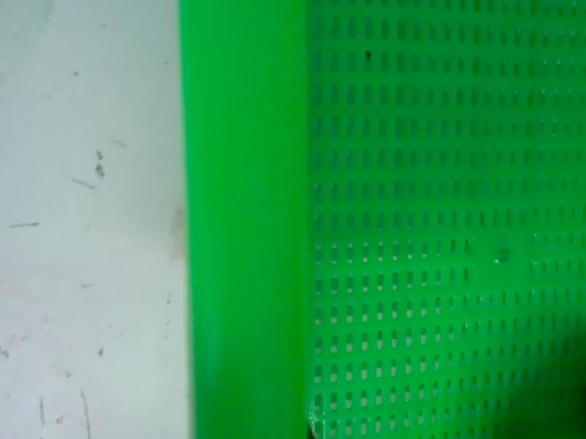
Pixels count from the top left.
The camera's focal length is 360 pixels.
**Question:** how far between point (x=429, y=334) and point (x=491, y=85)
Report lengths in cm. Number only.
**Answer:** 10.1

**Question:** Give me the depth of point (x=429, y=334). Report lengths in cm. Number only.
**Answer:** 16.2

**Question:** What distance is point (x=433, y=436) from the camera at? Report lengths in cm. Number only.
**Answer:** 16.5

